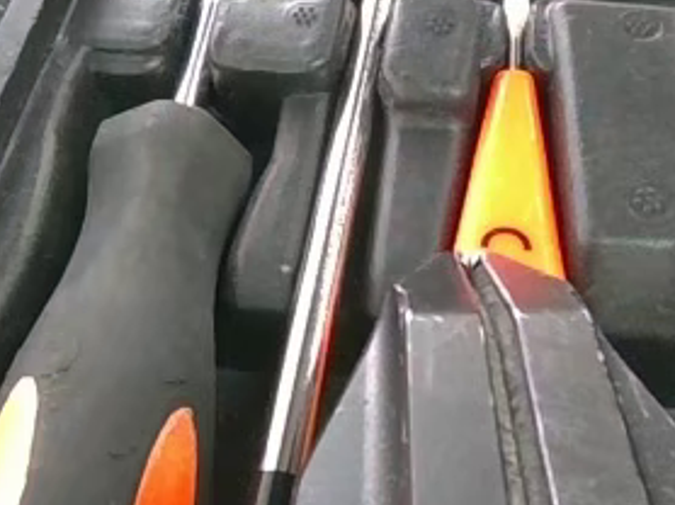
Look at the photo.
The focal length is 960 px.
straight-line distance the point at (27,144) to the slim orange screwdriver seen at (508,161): 5.7 centimetres.
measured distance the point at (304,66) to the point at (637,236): 4.6 centimetres.
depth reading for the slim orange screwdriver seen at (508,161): 11.3 centimetres.
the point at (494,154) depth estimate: 11.4 centimetres.
